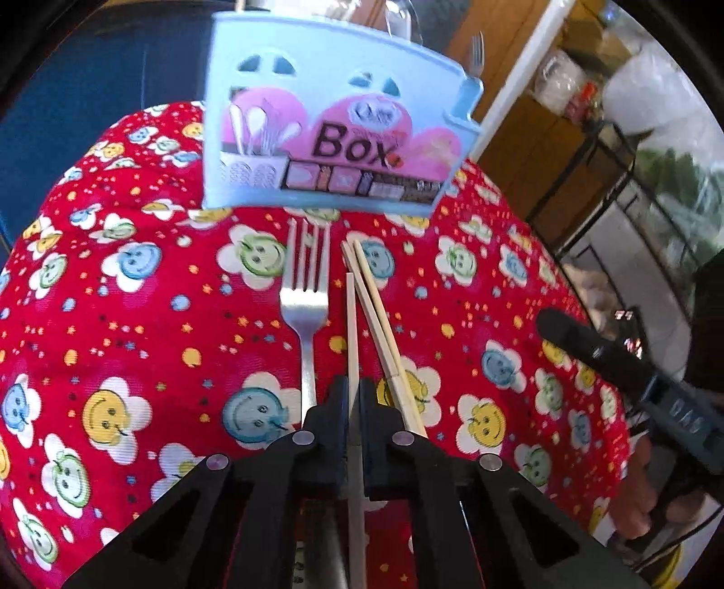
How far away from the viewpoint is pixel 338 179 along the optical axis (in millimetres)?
170

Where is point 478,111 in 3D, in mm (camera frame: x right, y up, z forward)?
(599, 974, 1014)

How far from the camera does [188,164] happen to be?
0.642 ft

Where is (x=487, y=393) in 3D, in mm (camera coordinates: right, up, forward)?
(79, -50, 150)

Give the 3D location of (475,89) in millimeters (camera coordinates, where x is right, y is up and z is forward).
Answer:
(96, 178, 157)

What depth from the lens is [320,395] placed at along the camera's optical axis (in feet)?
0.406

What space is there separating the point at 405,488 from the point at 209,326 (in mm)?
113

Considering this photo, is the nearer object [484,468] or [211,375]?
[484,468]

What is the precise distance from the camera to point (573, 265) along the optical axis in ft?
1.676

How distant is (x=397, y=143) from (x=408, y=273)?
0.288 ft

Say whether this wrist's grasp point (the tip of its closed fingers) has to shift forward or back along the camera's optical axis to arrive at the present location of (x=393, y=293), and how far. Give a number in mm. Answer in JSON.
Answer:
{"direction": "forward", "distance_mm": 45}

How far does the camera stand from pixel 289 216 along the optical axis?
0.166m

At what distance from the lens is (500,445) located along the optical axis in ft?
0.438

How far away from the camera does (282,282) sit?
0.147 m

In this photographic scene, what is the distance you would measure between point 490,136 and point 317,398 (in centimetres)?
147.9

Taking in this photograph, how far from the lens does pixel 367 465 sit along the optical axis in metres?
0.070

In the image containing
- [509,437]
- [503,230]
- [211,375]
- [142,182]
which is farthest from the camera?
[503,230]

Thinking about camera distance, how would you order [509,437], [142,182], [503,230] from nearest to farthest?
[509,437], [142,182], [503,230]

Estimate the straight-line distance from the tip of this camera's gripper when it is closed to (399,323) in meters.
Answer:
0.049

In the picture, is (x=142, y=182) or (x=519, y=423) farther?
(x=142, y=182)

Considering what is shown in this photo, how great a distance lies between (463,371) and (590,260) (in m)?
0.599

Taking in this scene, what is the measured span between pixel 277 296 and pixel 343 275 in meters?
0.041

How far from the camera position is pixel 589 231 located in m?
0.478

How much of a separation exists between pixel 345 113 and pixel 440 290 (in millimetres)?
131

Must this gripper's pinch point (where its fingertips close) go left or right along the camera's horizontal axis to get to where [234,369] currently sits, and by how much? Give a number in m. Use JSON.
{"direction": "left", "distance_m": 0.056}

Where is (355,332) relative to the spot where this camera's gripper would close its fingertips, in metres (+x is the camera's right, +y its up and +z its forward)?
(0.000, 0.023, 0.014)

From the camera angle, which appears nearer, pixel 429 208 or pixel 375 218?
pixel 375 218
